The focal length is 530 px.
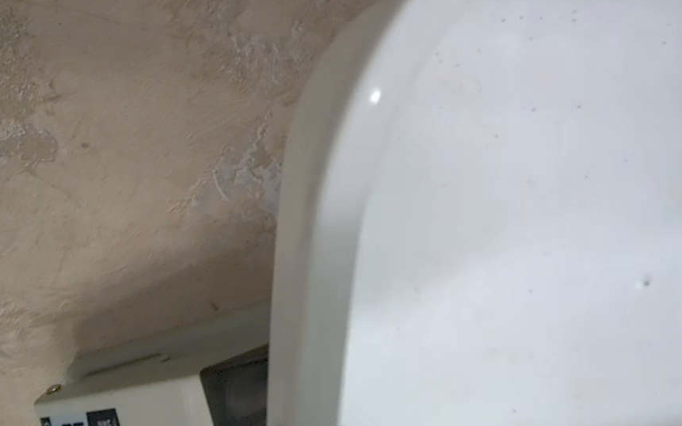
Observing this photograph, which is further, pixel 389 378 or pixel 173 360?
pixel 173 360

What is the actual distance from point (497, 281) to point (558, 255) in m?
0.020

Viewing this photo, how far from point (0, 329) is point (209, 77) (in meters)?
0.147

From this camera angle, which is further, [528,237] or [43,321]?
[43,321]

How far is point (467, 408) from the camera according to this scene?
15.8 cm

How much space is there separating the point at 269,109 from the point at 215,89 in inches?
0.97

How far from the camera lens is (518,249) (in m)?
0.150

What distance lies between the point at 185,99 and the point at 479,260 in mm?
139

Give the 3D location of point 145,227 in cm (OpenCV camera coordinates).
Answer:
(-8.6, 0.5, 23.0)

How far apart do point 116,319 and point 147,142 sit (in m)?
0.075

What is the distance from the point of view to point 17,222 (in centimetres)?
23.5

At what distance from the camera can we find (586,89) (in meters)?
0.143

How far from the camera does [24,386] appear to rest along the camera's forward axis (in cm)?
24.5

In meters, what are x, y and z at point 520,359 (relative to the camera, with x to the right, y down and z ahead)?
(0.051, 0.038, 0.160)

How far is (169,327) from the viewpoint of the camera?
0.234 meters

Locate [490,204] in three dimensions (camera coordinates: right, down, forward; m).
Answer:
(0.039, -0.003, 0.143)

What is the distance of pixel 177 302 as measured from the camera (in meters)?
0.232

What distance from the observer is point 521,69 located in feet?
0.443

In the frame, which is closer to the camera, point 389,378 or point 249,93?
point 389,378

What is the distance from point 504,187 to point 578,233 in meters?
0.029

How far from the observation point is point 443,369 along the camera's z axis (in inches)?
5.99

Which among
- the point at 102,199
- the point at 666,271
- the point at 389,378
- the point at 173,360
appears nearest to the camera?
the point at 389,378

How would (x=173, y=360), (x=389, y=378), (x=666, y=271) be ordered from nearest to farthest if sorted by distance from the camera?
(x=389, y=378) → (x=666, y=271) → (x=173, y=360)
